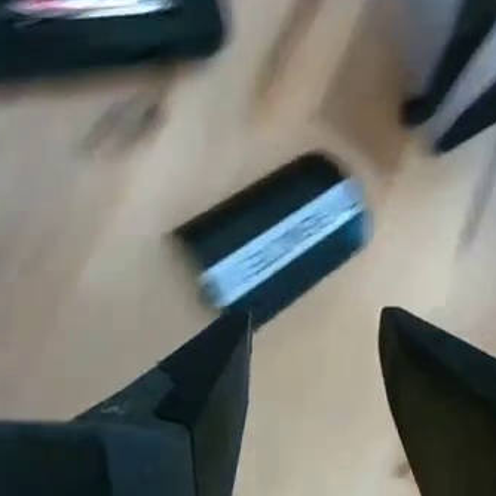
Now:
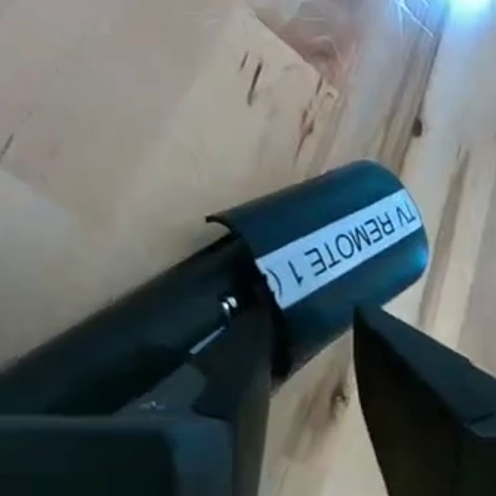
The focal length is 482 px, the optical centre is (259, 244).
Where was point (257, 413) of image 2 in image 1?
on the gripper
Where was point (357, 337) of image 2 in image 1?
on the gripper
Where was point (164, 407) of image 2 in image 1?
on the gripper
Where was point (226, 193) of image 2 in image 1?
out of view
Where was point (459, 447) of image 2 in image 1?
on the gripper
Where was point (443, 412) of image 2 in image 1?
on the gripper
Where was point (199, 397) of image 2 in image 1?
on the gripper
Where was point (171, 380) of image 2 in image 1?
on the gripper
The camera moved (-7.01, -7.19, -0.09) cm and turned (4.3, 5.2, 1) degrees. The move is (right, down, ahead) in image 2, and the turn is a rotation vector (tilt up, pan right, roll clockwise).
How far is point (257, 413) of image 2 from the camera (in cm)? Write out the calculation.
Match in image 1: it moves with the camera, so can't triangulate
Depth by eye ≈ 8.2 cm
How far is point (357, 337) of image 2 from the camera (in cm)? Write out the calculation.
Match in image 1: it moves with the camera, so can't triangulate
Depth by eye ≈ 10.7 cm
